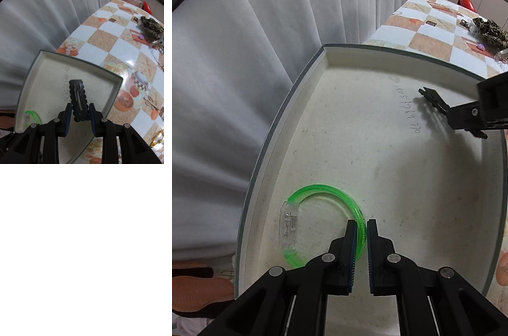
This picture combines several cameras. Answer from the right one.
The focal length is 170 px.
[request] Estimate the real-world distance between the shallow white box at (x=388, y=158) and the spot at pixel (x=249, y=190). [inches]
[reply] It's about 5.0 in.
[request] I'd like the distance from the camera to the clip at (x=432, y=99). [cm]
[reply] The camera is 14.5 cm from the clip at (x=432, y=99).
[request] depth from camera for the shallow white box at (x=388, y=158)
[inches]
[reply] Somewhere near 5.8 in.
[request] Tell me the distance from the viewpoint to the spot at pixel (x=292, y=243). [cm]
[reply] The depth is 14.1 cm.
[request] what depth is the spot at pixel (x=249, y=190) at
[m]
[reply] Depth: 0.132 m.
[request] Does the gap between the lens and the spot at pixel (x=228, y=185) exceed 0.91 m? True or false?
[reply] False.
